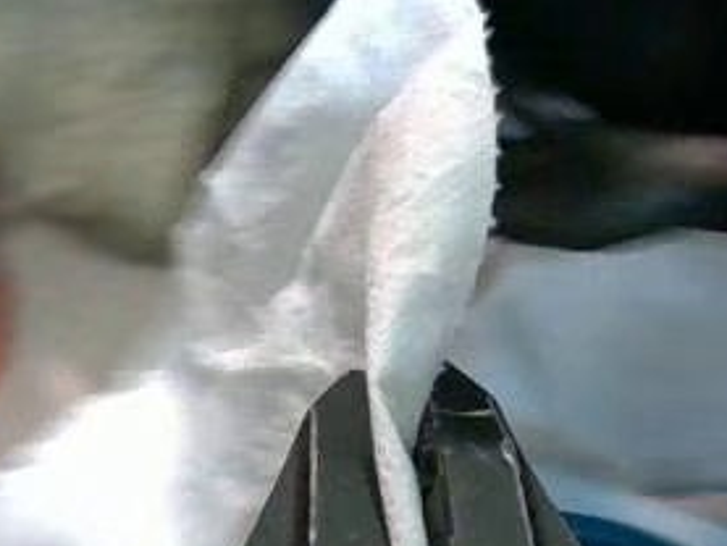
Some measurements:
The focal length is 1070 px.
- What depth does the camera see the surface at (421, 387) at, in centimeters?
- 9.2 centimeters
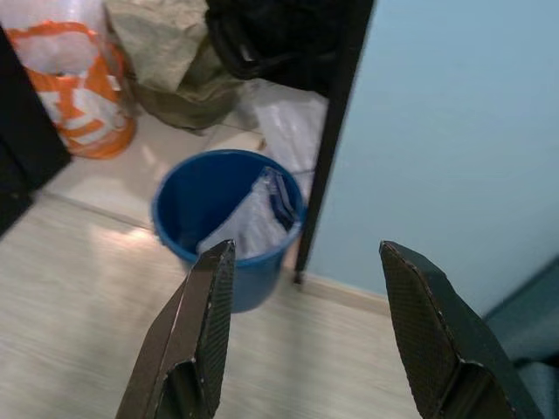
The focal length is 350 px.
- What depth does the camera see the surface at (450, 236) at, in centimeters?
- 62.5 centimeters
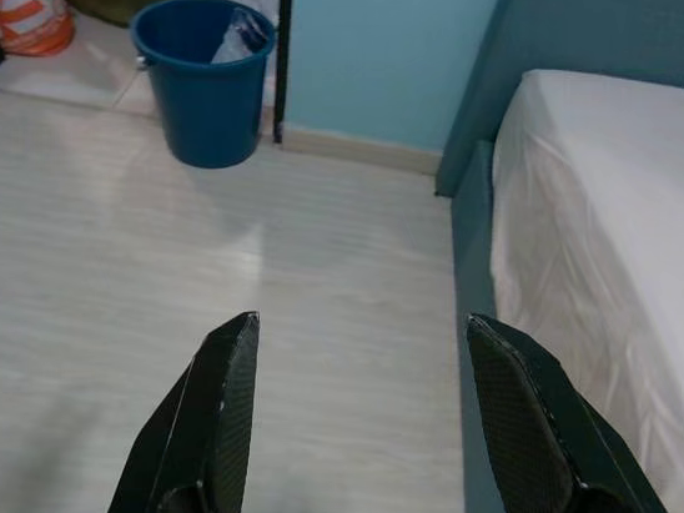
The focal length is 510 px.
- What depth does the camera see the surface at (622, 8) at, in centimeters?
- 89.3 centimeters
